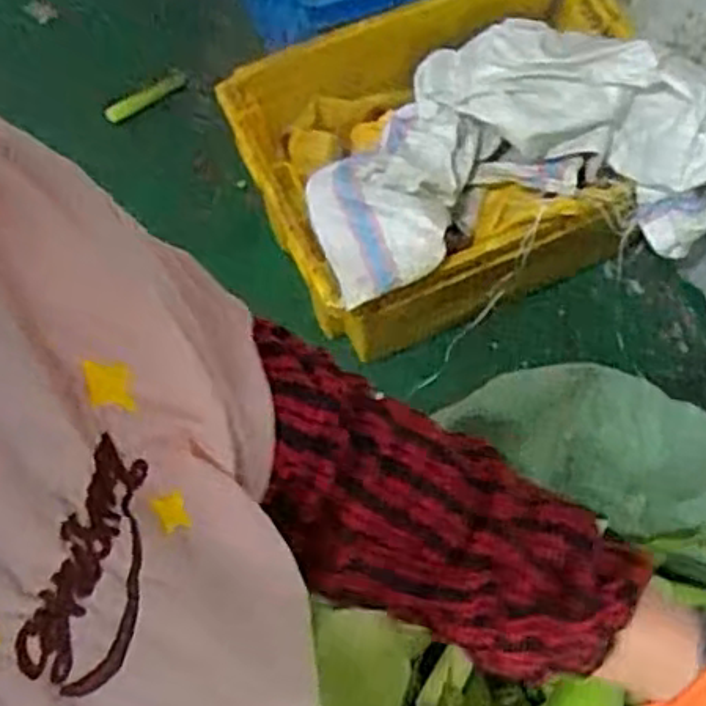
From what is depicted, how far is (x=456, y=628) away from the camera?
16.12 inches

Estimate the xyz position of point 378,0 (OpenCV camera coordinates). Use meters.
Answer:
(0.042, -0.570, 1.494)

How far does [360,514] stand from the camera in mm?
401

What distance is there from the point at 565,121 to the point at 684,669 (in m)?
1.012

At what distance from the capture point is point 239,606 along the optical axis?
292 mm

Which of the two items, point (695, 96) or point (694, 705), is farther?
point (695, 96)

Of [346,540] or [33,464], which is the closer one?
[33,464]

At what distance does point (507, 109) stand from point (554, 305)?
365 mm

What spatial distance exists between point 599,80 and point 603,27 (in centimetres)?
24.5

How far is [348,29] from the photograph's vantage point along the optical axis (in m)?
1.466

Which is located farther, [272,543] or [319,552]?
[319,552]

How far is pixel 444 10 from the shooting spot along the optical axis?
144.6cm

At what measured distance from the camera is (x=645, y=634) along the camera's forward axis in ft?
1.312

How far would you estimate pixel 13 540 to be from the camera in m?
0.233

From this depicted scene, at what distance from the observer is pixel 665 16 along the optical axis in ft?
4.364

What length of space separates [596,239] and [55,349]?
126.6 centimetres

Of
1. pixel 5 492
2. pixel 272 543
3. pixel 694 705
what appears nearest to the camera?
pixel 5 492

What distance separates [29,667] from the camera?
0.230 m

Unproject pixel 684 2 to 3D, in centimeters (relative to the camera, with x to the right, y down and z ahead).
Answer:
(47.6, -50.1, 129.5)

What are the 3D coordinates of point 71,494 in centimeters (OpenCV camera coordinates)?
(-7.6, 3.9, 24.7)

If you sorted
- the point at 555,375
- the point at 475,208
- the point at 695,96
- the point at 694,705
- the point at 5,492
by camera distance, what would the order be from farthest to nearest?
the point at 475,208
the point at 695,96
the point at 555,375
the point at 694,705
the point at 5,492

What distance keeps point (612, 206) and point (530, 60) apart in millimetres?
233

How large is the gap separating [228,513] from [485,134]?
1072 millimetres
